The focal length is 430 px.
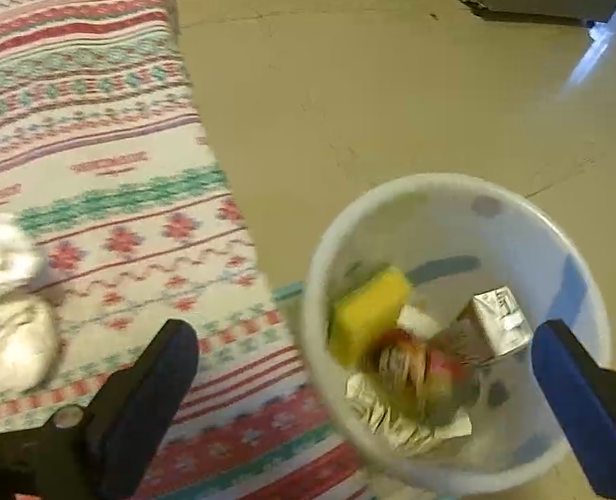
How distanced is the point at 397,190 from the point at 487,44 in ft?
3.176

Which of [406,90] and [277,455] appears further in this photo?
[406,90]

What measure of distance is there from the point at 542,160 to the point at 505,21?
0.605 m

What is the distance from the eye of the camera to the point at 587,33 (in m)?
1.246

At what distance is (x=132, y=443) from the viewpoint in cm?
7.8

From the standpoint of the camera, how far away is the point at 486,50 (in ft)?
3.103

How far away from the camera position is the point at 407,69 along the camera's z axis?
2.708 feet

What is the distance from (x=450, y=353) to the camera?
0.311 meters

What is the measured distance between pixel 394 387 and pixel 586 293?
16.1cm

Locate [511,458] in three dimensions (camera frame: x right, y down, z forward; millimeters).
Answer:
(109, 121, 203)

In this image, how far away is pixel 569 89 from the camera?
0.962m

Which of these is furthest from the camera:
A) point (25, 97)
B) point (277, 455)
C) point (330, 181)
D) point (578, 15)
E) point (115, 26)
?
point (578, 15)

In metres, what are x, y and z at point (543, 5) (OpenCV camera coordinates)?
(0.740, -0.776, 1.071)

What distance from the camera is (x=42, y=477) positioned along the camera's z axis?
0.058 metres

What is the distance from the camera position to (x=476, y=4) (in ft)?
3.472

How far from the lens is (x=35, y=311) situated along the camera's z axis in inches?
5.69

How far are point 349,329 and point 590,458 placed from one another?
241mm

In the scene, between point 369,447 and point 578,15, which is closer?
point 369,447

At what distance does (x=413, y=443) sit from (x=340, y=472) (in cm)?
17.6

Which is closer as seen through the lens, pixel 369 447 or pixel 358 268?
pixel 369 447

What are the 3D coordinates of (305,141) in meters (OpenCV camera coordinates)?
(-0.005, -0.171, 0.672)

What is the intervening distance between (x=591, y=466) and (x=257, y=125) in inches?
26.16

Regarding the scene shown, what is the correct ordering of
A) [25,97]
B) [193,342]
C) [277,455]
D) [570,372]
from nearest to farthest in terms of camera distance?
[570,372] → [193,342] → [277,455] → [25,97]
